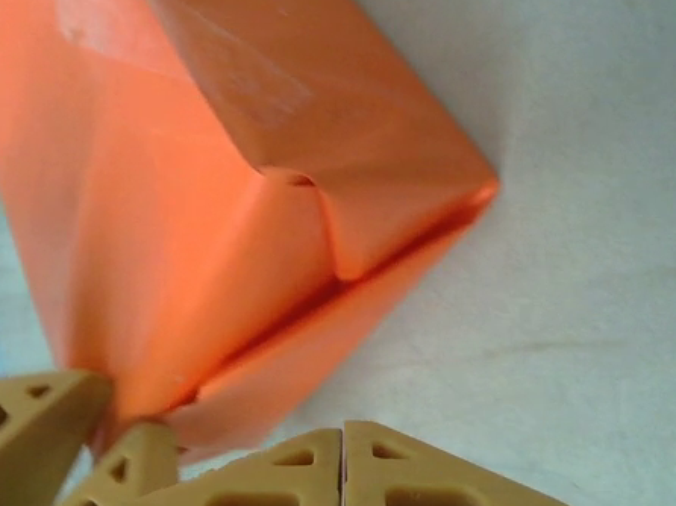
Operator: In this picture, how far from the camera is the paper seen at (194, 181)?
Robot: ~11.9cm
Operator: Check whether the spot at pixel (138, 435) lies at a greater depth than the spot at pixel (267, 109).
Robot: yep
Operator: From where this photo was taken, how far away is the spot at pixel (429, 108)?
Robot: ~14.7cm
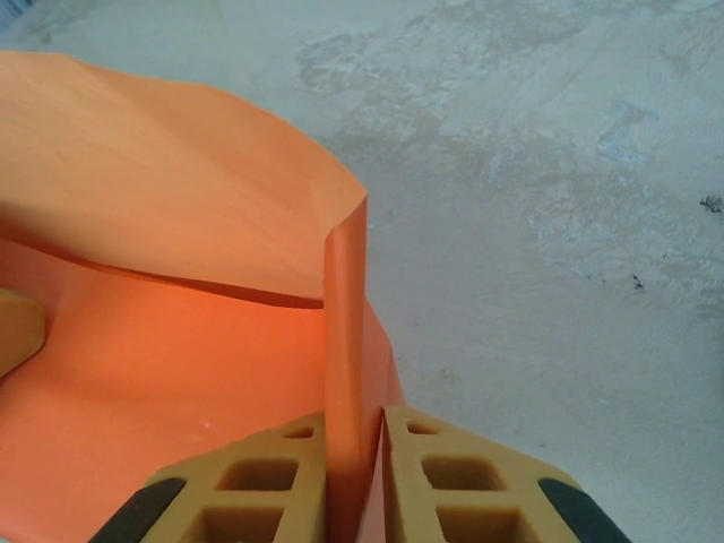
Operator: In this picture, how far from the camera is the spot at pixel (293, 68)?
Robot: ~41.3cm
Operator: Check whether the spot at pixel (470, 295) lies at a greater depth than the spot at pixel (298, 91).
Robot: nope
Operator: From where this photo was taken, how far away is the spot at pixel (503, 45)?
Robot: ~36.8cm
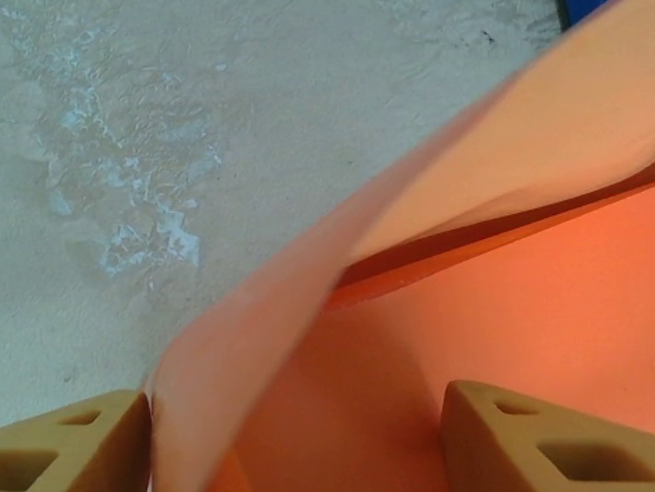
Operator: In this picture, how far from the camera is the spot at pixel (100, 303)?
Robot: ~21.8cm
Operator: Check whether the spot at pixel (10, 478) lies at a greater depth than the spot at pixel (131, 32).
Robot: nope
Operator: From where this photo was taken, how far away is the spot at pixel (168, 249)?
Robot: ~23.2cm
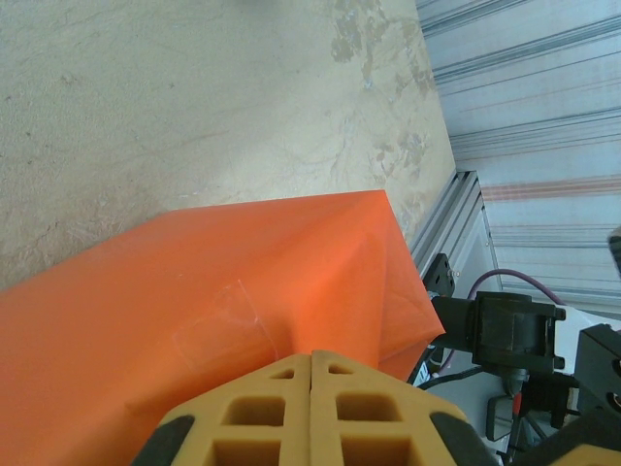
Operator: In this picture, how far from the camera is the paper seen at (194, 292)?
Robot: ~9.6cm
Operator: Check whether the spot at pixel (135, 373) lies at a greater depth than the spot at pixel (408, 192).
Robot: nope
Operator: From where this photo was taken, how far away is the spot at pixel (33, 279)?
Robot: ~16.9cm
